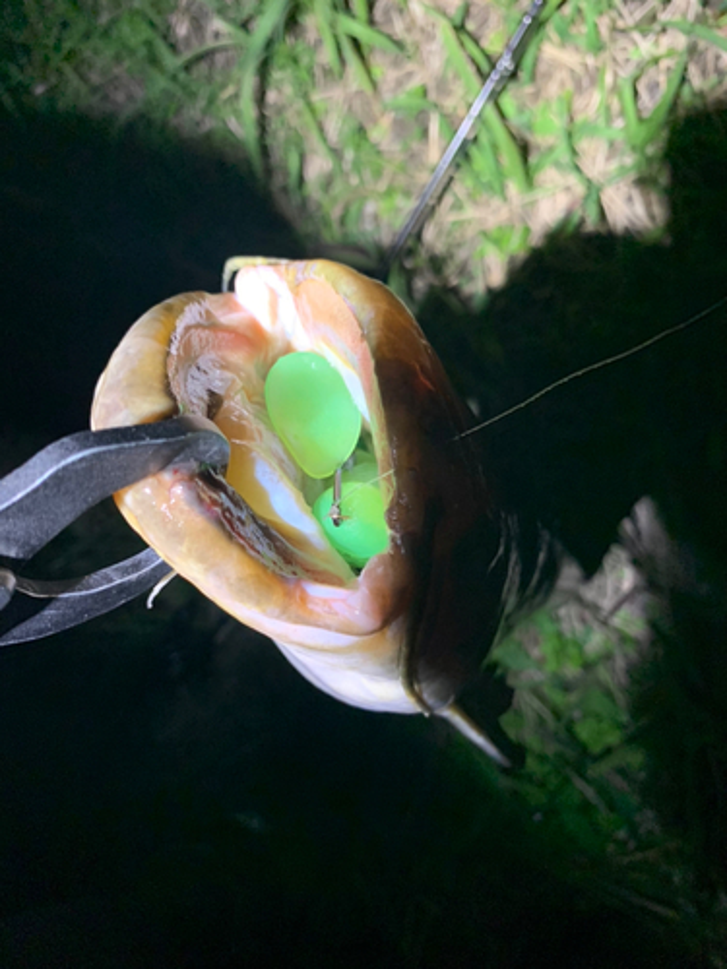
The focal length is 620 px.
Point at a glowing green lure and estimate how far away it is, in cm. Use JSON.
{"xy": [313, 411], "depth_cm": 15.6}
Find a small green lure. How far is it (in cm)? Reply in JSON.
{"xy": [355, 516], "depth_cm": 14.7}
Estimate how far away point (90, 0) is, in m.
0.205
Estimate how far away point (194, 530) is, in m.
0.116
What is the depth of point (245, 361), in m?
0.167
